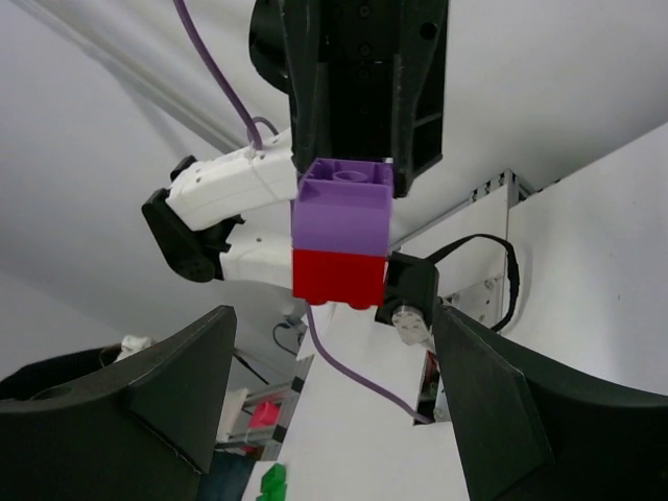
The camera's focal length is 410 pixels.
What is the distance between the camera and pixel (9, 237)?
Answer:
about 161.8 cm
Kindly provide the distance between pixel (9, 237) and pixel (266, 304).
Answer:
about 107.3 cm
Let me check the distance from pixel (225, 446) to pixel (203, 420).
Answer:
about 104.9 cm
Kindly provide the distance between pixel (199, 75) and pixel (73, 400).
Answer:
about 80.2 cm
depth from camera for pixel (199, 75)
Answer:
about 75.3 cm
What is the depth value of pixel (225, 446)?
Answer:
about 103.2 cm
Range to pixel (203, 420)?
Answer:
about 11.3 cm
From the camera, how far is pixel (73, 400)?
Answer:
about 6.8 cm
